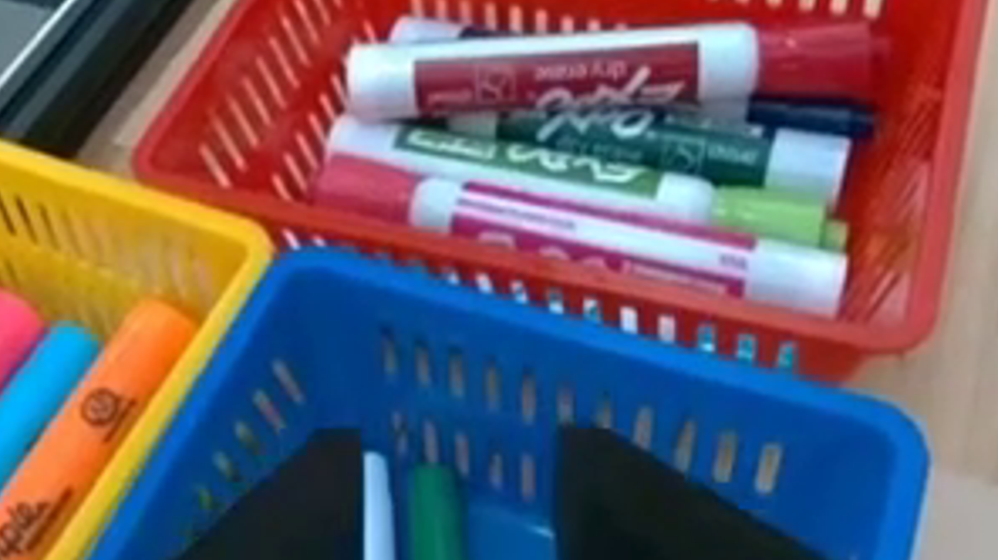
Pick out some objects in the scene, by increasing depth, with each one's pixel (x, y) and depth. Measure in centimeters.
1. pink marker: [713, 261]; 22.3 cm
2. pink marker: [696, 62]; 24.4 cm
3. green marker: [665, 140]; 25.0 cm
4. green marker: [419, 150]; 26.0 cm

